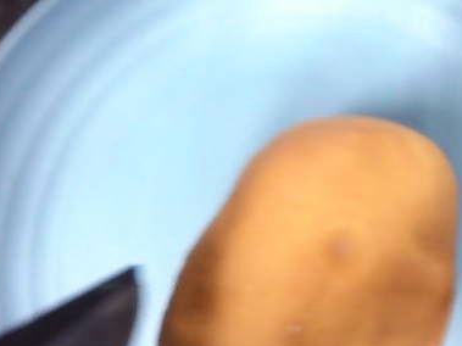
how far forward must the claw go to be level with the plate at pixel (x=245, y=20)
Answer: approximately 0.056 meters
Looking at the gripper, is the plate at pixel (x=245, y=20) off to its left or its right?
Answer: left
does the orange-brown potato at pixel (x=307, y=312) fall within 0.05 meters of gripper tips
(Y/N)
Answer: Y
